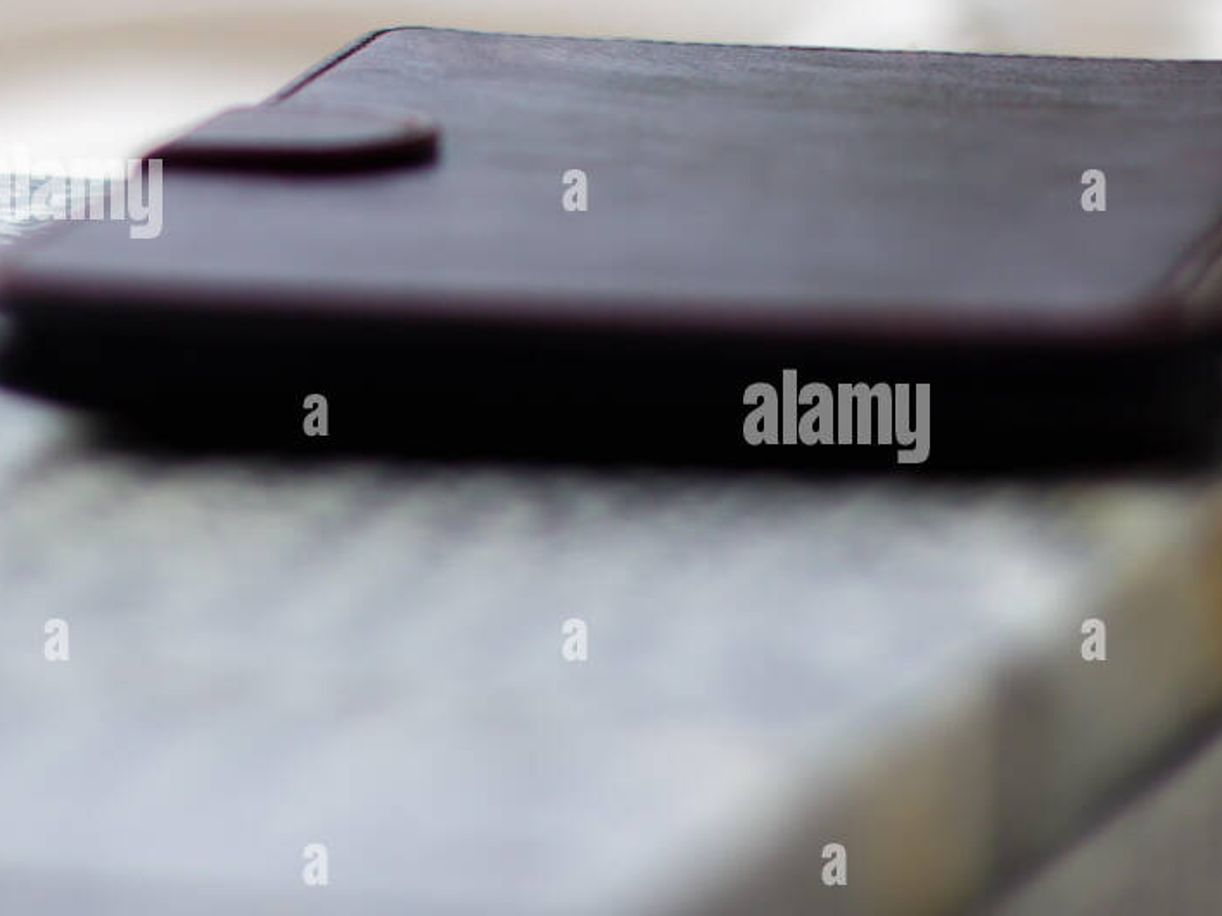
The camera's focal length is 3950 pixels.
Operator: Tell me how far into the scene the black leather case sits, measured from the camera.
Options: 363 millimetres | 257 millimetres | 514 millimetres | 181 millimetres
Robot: 363 millimetres
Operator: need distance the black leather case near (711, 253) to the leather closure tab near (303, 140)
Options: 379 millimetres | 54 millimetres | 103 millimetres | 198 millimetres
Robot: 54 millimetres
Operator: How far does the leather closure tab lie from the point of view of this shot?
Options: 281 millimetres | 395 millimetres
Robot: 395 millimetres
